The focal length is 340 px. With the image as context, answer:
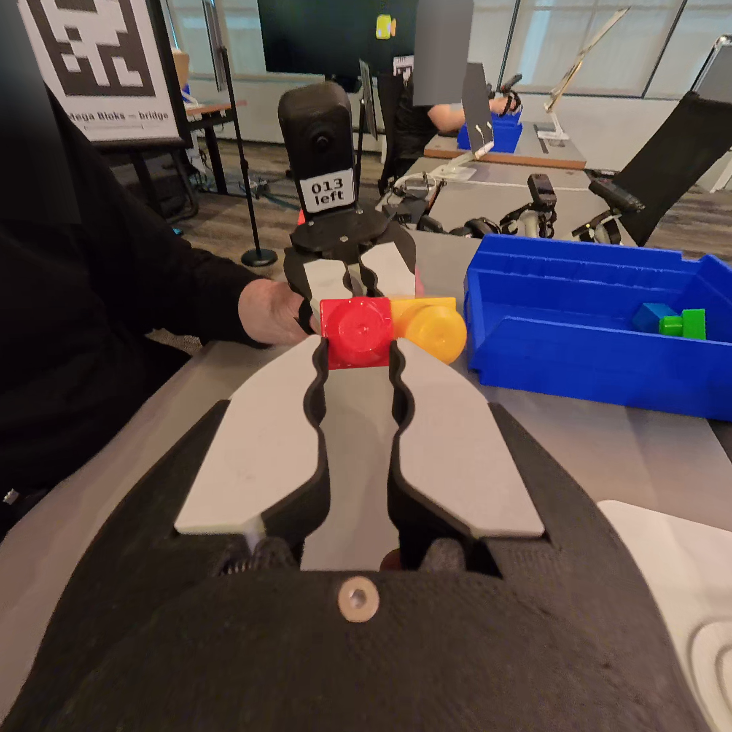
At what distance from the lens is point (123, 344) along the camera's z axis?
0.350 m

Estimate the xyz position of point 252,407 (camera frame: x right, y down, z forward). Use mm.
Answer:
(-31, 11, 91)

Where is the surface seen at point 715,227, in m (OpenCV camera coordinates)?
(3.036, -1.207, 3.009)

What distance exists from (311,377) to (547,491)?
67 mm

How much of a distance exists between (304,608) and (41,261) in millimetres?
339

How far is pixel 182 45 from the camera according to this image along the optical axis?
451.7 centimetres

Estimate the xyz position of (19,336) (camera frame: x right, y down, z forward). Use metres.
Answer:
(-0.254, -0.022, 0.243)

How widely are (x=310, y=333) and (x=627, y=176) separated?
150.7 cm

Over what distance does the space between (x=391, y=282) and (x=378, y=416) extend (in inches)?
7.19

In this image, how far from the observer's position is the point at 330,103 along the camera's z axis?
200 mm

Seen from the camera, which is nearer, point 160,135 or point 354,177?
point 354,177

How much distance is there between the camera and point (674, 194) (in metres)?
0.930

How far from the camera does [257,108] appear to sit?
468.7 cm

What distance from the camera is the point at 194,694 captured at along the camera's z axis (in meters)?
0.042

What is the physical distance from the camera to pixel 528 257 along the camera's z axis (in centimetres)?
47.9

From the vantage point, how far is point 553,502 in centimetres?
7.0

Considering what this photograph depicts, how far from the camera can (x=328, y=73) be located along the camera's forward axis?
3253 millimetres

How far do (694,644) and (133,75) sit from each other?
1060 mm

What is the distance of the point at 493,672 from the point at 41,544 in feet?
1.140

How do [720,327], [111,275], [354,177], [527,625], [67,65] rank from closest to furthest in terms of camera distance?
[527,625] → [354,177] → [111,275] → [720,327] → [67,65]

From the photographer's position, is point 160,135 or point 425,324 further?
point 160,135

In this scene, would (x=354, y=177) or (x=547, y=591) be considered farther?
(x=354, y=177)

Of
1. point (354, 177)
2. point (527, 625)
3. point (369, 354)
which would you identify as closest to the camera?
point (527, 625)
